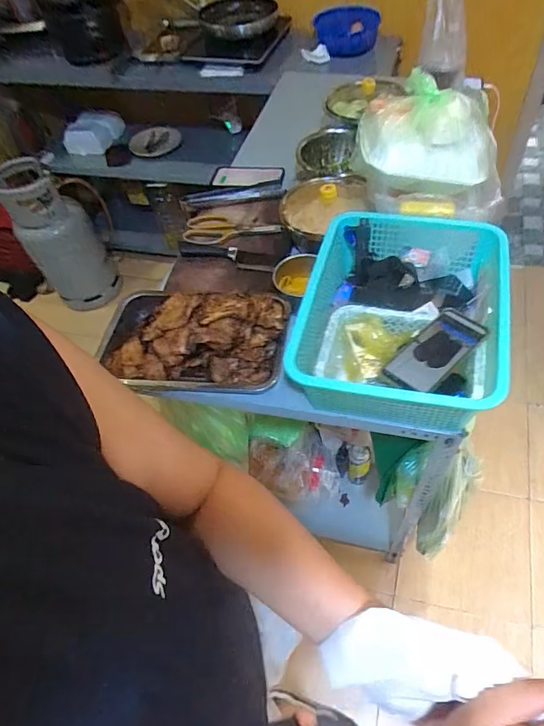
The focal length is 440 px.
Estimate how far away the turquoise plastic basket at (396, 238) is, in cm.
70.6
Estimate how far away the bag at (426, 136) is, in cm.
77.4
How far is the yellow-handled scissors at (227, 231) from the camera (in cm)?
91.6
